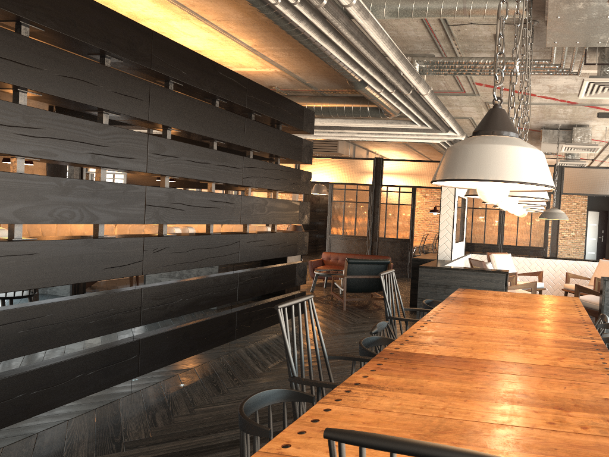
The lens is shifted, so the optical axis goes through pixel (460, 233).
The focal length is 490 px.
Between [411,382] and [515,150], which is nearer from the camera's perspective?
[515,150]

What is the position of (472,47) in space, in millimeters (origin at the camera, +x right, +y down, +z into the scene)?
(100, -1766, 4710)

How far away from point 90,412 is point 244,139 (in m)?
2.67

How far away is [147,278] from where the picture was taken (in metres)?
3.85

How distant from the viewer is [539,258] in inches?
384

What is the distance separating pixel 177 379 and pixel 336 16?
3182mm

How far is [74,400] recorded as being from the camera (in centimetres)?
323

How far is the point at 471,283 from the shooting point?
6474mm

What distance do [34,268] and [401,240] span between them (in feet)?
30.0

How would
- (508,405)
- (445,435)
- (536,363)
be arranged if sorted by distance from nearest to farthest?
1. (445,435)
2. (508,405)
3. (536,363)

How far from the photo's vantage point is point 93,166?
10.9ft

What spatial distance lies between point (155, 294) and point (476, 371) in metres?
2.98

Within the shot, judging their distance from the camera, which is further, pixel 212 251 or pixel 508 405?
pixel 212 251

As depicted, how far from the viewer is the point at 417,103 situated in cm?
540

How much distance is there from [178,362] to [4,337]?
61.6 inches

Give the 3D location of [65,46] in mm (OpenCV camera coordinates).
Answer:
(-2602, -1230, 3248)

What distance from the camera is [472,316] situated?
3465mm

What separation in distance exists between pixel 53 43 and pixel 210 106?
124cm

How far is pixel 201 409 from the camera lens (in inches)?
140

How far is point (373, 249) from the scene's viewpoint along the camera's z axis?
36.2 feet

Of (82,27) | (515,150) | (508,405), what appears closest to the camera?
(515,150)

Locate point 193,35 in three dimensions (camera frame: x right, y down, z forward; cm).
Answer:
(-260, -192, 479)

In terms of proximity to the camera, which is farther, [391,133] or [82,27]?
[391,133]
